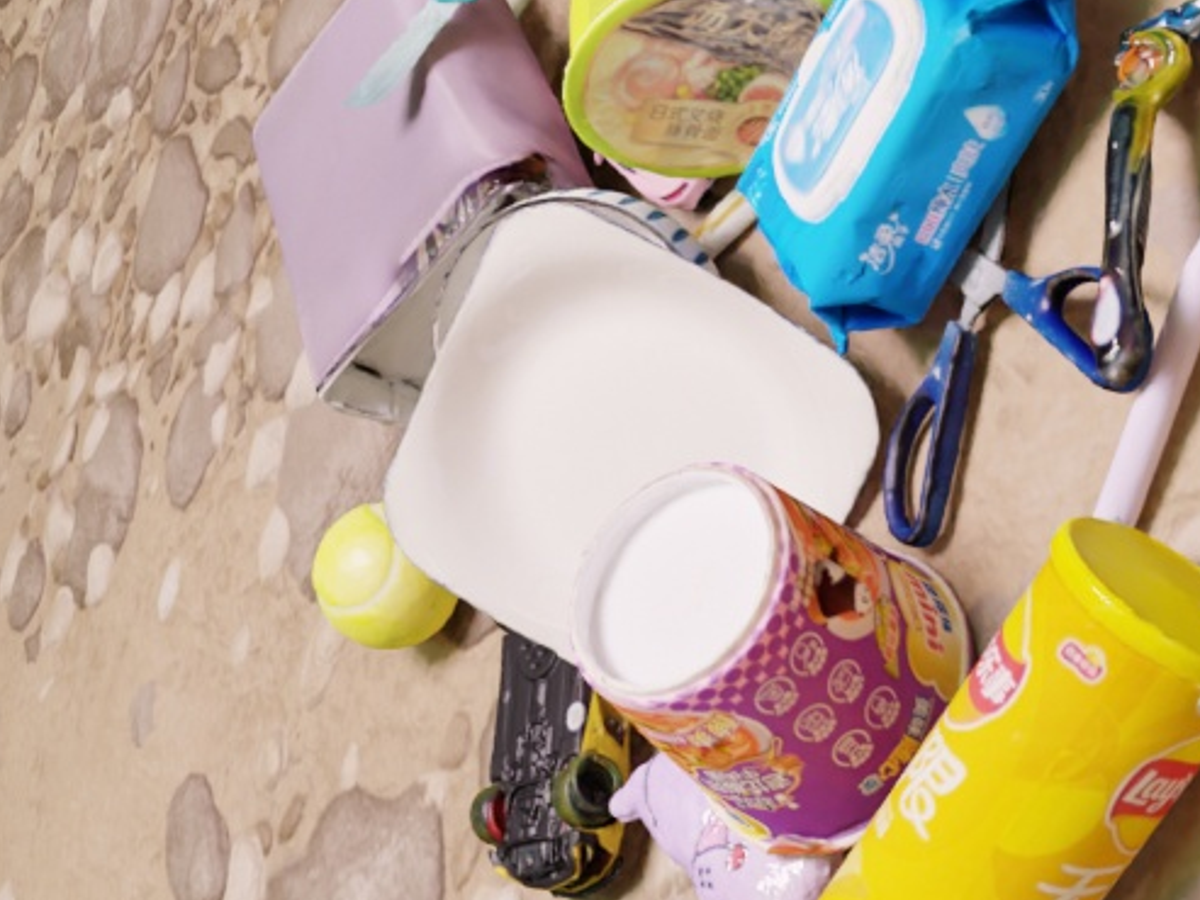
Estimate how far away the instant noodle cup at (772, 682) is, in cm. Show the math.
Endpoints: (599, 538), (920, 748)
Real span ≈ 12.4 cm
Span in the image = √((920 − 599)² + (748 − 538)²) = 384 px
Focal length ≈ 2230 px
Distance = focal length × real span / span in the image = 2230 × 12.4 / 384 = 72.0 cm
